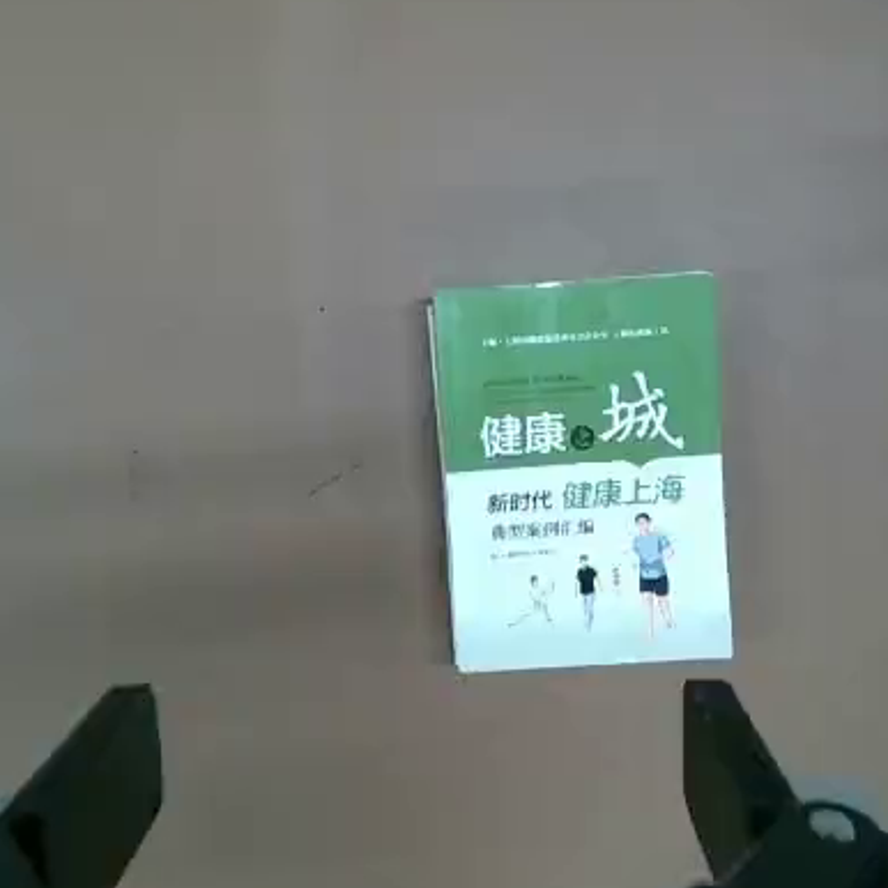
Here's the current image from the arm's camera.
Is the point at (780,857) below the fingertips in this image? Yes.
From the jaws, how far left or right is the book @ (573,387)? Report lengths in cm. 6.7 cm to the right.
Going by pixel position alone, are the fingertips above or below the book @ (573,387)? Below.
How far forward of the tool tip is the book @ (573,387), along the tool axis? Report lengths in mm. Approx. 398 mm.
